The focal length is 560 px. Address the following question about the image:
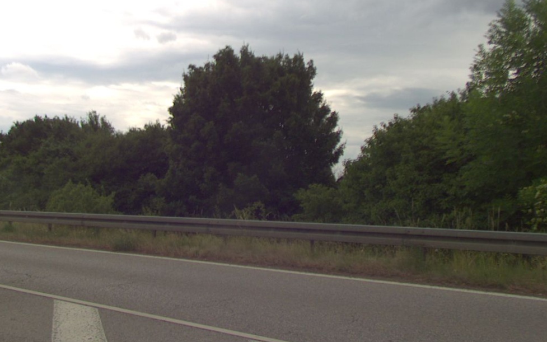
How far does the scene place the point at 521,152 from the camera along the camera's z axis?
11.6 m

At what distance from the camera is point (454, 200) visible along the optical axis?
13325 millimetres

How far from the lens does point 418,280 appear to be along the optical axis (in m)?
8.70

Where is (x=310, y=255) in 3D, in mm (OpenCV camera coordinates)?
(613, 1445, 10057)

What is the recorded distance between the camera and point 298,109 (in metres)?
25.1

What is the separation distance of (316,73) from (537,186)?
14762mm

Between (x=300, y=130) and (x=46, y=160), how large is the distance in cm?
1843

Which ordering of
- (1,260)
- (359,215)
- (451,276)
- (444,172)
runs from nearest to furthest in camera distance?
(451,276), (1,260), (444,172), (359,215)

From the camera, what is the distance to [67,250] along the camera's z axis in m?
12.3

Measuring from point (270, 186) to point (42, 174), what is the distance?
14970mm

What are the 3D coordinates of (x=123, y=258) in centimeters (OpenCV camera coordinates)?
(-302, 173, 1093)

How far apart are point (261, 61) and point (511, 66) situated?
14.0m

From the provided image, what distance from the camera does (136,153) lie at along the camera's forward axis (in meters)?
28.7

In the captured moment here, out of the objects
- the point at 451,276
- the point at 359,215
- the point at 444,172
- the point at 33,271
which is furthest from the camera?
the point at 359,215

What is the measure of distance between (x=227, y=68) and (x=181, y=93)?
9.23ft

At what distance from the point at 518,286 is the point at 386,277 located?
1691 millimetres

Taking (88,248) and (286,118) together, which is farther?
(286,118)

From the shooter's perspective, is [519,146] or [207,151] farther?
[207,151]

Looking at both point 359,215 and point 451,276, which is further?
point 359,215

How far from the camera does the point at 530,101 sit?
11.3 metres

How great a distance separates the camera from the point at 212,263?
10291 mm

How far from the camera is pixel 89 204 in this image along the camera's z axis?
16485 millimetres

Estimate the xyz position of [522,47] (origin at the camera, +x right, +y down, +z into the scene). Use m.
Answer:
(4.68, -2.31, 11.77)
